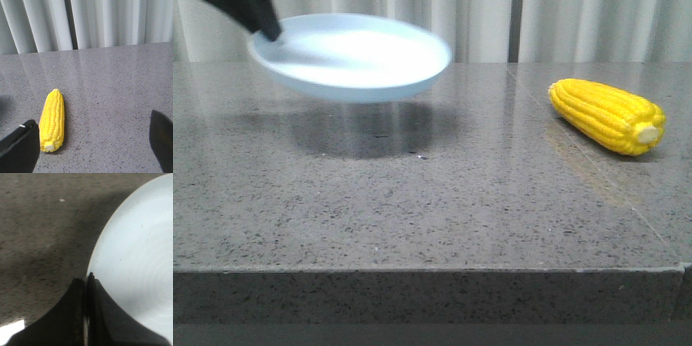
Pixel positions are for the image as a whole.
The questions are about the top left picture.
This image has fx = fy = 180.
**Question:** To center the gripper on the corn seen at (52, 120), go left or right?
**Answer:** Left.

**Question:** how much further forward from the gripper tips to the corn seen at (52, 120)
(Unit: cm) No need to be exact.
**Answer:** 20cm.

